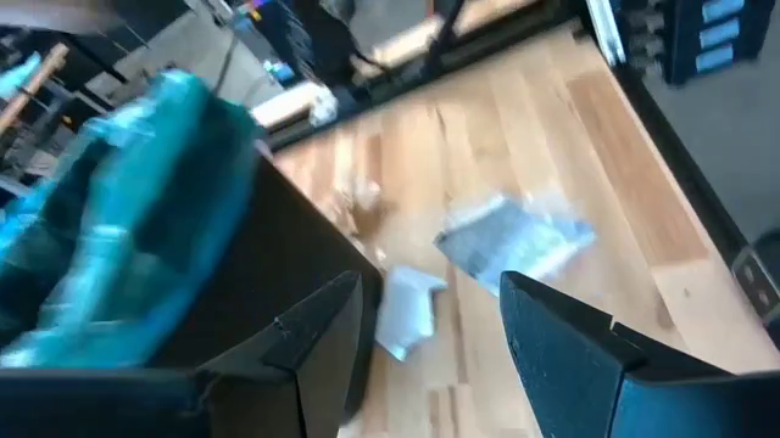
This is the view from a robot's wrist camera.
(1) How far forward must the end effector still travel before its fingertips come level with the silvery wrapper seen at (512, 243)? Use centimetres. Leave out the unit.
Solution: 29.2
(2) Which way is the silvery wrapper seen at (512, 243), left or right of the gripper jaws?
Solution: right
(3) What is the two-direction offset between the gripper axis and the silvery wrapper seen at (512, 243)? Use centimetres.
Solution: 11.6 to the right / 11.0 down
